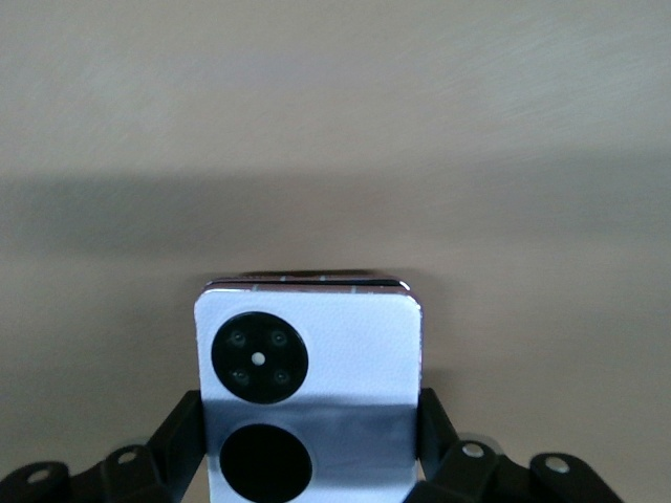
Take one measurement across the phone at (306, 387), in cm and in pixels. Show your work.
Real size ≈ 7.0 cm
Endpoints: (201, 387), (419, 387)
Apparent size = 419 - 201 = 218 px
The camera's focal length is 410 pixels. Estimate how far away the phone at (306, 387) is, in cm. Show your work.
Depth = focal length · real size / apparent size = 410 · 7.0 / 218 = 13.2 cm
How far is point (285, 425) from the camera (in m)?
0.131
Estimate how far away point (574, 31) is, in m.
0.127
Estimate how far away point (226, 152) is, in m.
0.140
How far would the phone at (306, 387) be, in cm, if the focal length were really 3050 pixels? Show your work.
Depth = focal length · real size / apparent size = 3050 · 7.0 / 218 = 97.9 cm
